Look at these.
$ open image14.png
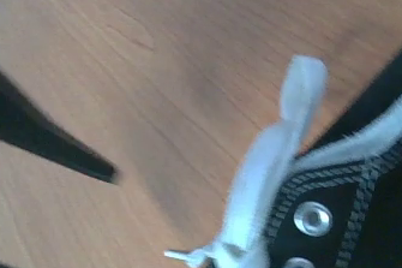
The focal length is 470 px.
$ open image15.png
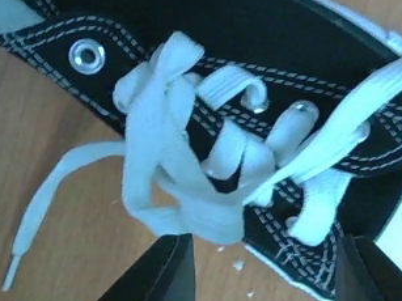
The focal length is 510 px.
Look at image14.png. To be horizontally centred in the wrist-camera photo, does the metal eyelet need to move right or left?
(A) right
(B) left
(B)

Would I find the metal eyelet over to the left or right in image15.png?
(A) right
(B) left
(B)

